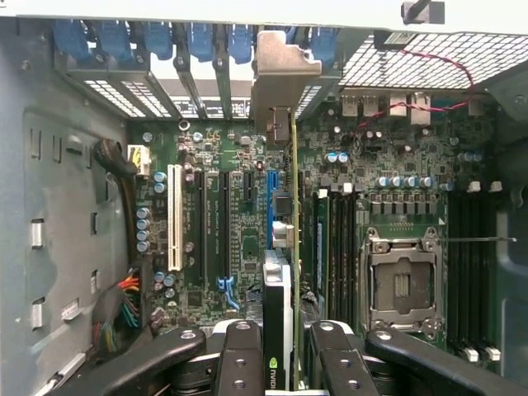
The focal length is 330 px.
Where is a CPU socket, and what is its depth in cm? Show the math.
Pixel: (402, 285)
Endpoints: (367, 284), (441, 283)
Size in pixels = √((441 - 367)² + (284 - 283)²) = 74 px
Physical size ≈ 6.9 cm
Distance from the camera = focal length · physical size / size in pixels = 330 · 6.9 / 74 = 30.8 cm
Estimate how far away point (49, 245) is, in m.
0.164
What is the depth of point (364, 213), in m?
0.286
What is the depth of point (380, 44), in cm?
15.4
